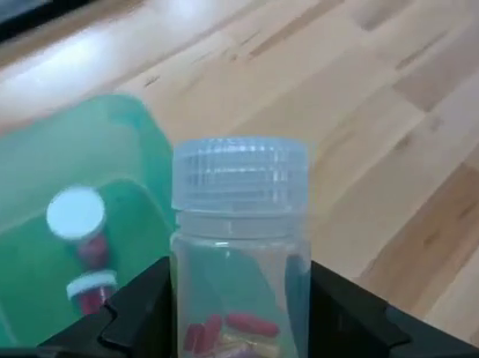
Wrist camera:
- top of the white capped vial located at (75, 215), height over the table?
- 5.9 cm
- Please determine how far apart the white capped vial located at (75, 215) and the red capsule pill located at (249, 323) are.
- 13.0 cm
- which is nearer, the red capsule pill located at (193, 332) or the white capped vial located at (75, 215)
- the red capsule pill
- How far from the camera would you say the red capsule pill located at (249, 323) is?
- 8.3 cm
